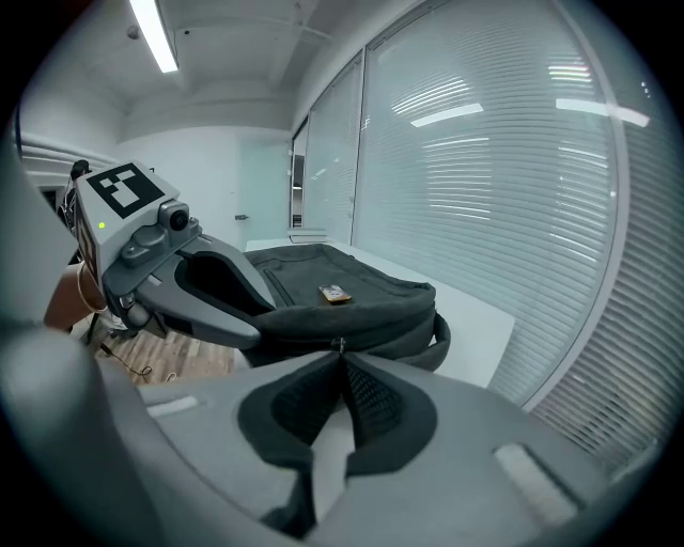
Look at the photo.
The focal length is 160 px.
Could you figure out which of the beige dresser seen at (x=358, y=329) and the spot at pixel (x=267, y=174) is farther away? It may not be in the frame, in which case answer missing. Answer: missing
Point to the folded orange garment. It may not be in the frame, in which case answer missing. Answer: missing
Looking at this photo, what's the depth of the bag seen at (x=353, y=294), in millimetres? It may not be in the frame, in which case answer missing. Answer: 305 millimeters
